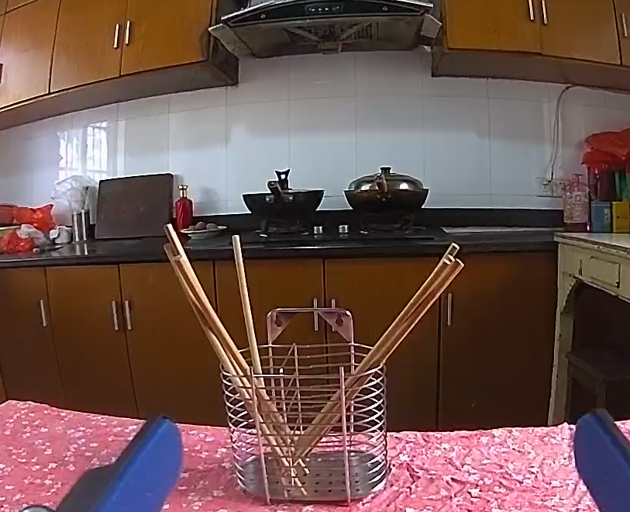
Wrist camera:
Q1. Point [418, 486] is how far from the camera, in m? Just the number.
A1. 0.4

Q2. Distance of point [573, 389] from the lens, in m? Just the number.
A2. 1.2

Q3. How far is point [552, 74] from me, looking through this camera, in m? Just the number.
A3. 1.7

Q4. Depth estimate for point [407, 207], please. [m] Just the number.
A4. 1.7

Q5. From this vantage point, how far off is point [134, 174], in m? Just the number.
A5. 2.1

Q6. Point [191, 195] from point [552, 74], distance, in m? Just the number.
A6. 1.7

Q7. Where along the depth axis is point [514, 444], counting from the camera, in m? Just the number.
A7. 0.5

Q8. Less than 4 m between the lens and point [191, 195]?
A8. yep

